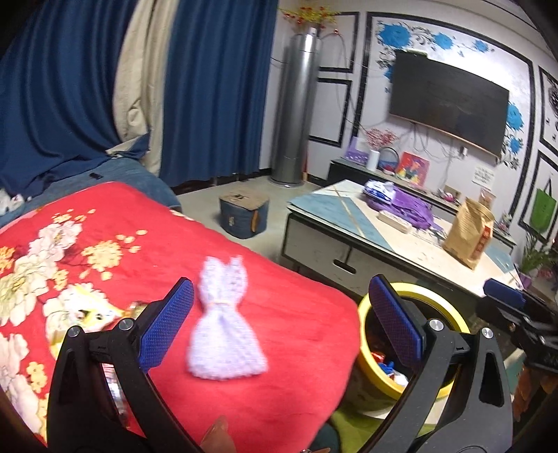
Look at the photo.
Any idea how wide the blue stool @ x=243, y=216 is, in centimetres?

About 33 centimetres.

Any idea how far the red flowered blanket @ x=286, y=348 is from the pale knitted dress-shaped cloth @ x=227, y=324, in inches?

~3 inches

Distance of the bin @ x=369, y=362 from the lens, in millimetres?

It's roughly 235 millimetres from the lens.

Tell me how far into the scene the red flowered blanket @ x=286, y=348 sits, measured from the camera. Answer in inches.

Approximately 8 inches.

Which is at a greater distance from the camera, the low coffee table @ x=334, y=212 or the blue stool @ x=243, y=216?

The blue stool sits farther back.

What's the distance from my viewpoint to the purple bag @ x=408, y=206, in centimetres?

About 95 centimetres.

